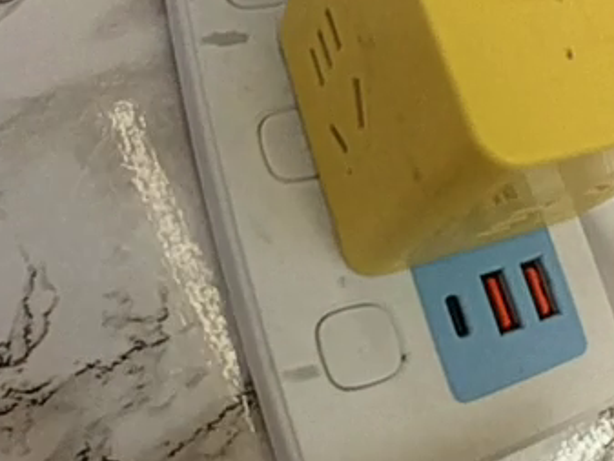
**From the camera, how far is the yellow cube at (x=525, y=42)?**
Approximately 6.7cm.

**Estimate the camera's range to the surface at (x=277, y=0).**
Approximately 13.2cm.

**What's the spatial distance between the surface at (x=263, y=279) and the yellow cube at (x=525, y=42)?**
Approximately 6.5cm.

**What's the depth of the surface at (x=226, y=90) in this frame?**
Approximately 12.3cm.

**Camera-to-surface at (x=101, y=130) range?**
Approximately 14.7cm.

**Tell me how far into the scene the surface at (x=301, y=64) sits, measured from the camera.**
Approximately 11.4cm.

